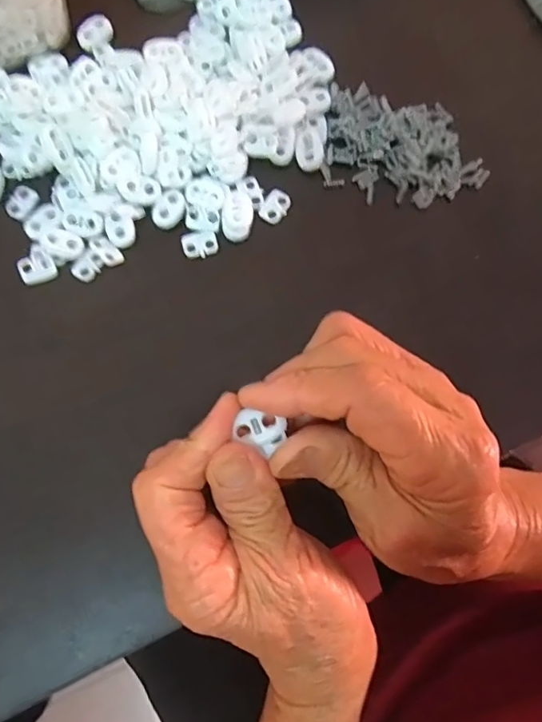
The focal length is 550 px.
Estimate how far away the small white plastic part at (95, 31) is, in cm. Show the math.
Edges: (94, 14), (94, 52)
True size ~ 2.2 cm
Size in the image = 52 - 14 = 38 px
Distance from the camera = focal length * true size / size in the image = 550 * 2.2 / 38 = 31.8 cm
